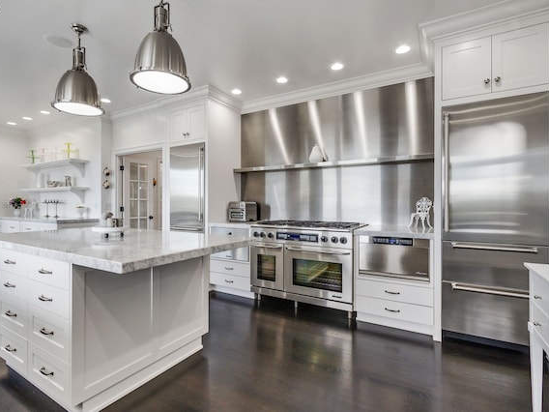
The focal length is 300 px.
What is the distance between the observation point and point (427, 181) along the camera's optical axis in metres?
3.39

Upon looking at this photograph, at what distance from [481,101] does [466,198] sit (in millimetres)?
803

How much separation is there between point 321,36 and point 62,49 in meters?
2.49

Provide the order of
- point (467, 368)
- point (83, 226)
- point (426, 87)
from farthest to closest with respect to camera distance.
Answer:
point (83, 226)
point (426, 87)
point (467, 368)

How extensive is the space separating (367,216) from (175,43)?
283 centimetres

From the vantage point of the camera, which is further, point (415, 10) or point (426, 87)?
point (426, 87)

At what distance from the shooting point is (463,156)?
254 cm

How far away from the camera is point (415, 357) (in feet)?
7.77

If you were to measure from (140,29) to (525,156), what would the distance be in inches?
129

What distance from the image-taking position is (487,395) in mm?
1917

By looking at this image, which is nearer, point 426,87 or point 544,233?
point 544,233

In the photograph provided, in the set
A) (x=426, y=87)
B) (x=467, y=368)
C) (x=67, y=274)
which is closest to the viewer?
(x=67, y=274)

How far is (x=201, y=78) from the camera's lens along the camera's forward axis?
353cm

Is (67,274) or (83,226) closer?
(67,274)

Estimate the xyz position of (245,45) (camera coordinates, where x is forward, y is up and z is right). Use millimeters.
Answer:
(2799, 1508, -281)

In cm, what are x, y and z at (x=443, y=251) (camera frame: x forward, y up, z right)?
(263, -40, 145)

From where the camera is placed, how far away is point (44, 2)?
84.5 inches

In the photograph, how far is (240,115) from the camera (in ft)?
14.8

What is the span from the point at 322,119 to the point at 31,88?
12.6 feet

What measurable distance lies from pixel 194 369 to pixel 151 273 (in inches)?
31.1

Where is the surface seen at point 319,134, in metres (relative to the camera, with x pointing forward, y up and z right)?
(4.01, 0.95, 0.60)

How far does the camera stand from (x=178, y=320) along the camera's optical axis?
7.18 feet

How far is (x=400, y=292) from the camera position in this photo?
2840mm
